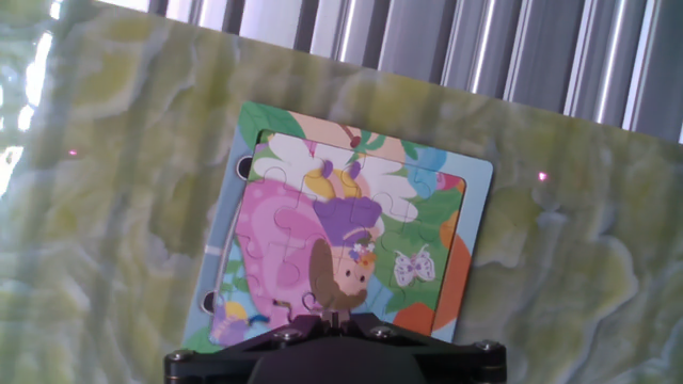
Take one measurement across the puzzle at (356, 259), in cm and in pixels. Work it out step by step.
True size ≈ 14.9 cm
Opposite edges: (214, 224), (463, 286)
Size in the image = √((463 - 214)² + (286 - 224)²) = 257 px
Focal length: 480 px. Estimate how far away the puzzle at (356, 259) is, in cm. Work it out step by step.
Depth = focal length · true size / size in the image = 480 · 14.9 / 257 = 27.8 cm
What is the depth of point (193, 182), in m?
0.270
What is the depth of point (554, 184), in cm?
29.3
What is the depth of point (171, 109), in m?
0.269
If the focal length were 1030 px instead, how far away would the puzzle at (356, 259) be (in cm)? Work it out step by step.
Depth = focal length · true size / size in the image = 1030 · 14.9 / 257 = 59.7 cm
